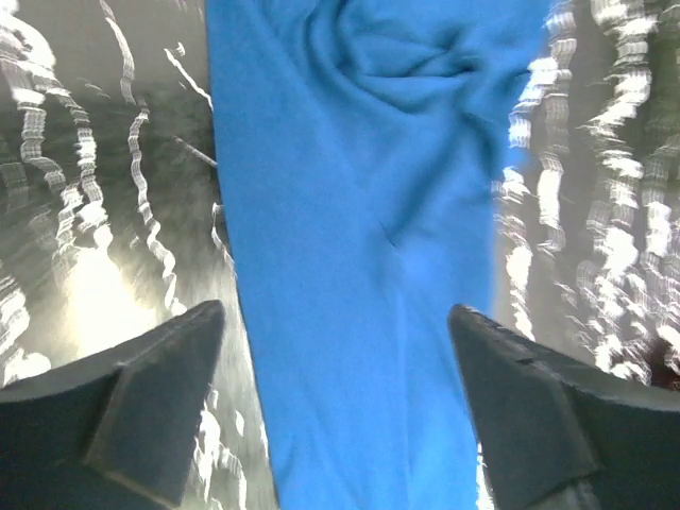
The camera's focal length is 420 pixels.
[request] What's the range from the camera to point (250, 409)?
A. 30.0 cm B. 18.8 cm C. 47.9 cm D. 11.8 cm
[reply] A.
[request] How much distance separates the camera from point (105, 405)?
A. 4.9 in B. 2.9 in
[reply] B.
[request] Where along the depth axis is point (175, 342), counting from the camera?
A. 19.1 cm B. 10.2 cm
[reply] B.
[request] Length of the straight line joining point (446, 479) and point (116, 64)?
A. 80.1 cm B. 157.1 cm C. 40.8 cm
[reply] C.
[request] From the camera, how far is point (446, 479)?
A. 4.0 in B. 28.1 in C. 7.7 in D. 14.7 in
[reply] D.
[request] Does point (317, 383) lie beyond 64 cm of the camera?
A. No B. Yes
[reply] A.
